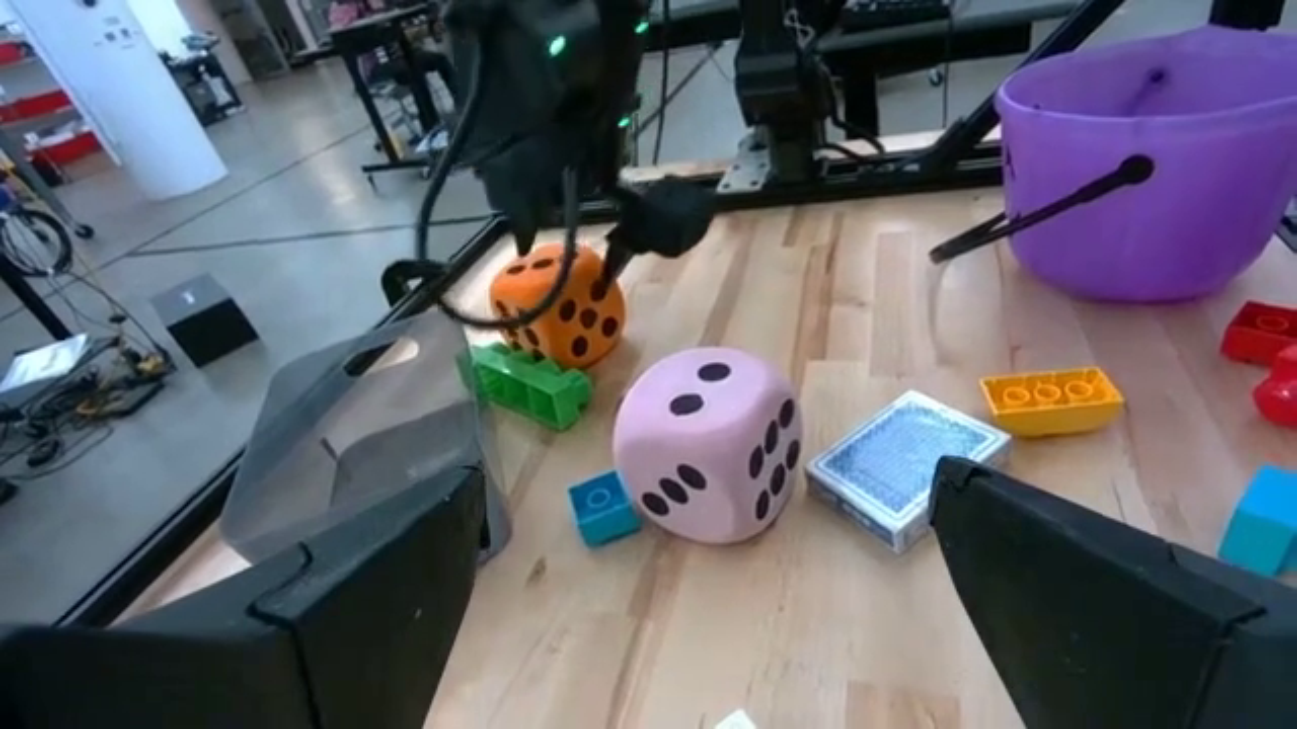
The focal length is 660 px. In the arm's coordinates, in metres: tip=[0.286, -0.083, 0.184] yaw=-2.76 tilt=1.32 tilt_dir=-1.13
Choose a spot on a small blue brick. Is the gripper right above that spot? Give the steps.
Small blue brick: at (600, 505)
Going straight down, the gripper lands: below the image
Offset right in the image: about -0.081 m
Offset up in the image: about 0.180 m
Image right, in the arm's axes = (cos(yaw), sin(yaw)) = (cos(-2.76), sin(-2.76)) = (-0.928, -0.372)
Image up, in the arm's axes = (-sin(yaw), cos(yaw)) = (0.372, -0.928)
Move = offset right * image right + offset up * image up = -0.081 * (-0.928, -0.372) + 0.180 * (0.372, -0.928) = (0.142, -0.137) m
New position = tip + move = (0.286, -0.083) + (0.142, -0.137) = (0.428, -0.220) m
Distance to move = sqrt(0.142^2 + (-0.137)^2) = 0.197 m
Lined up (within 0.02 m)? 0.197 >= 0.02, so no
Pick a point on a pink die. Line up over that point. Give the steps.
Pink die: at (706, 446)
Going straight down, the gripper lands: below the image
Offset right in the image: about -0.013 m
Offset up in the image: about 0.150 m
Image right, in the arm's axes = (cos(yaw), sin(yaw)) = (cos(-2.76), sin(-2.76)) = (-0.928, -0.372)
Image up, in the arm's axes = (-sin(yaw), cos(yaw)) = (0.372, -0.928)
Move = offset right * image right + offset up * image up = -0.013 * (-0.928, -0.372) + 0.150 * (0.372, -0.928) = (0.068, -0.134) m
New position = tip + move = (0.286, -0.083) + (0.068, -0.134) = (0.354, -0.217) m
Distance to move = sqrt(0.068^2 + (-0.134)^2) = 0.150 m
Lined up before the move (within 0.02 m)? 0.150 >= 0.02, so no
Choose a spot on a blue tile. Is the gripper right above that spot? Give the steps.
Blue tile: at (906, 460)
Going straight down, the gripper lands: below the image
Offset right in the image: about 0.088 m
Offset up in the image: about 0.182 m
Image right, in the arm's axes = (cos(yaw), sin(yaw)) = (cos(-2.76), sin(-2.76)) = (-0.928, -0.372)
Image up, in the arm's axes = (-sin(yaw), cos(yaw)) = (0.372, -0.928)
Move = offset right * image right + offset up * image up = 0.088 * (-0.928, -0.372) + 0.182 * (0.372, -0.928) = (-0.014, -0.202) m
New position = tip + move = (0.286, -0.083) + (-0.014, -0.202) = (0.272, -0.285) m
Distance to move = sqrt((-0.014)^2 + (-0.202)^2) = 0.202 m
Lined up (within 0.02 m)? 0.202 >= 0.02, so no
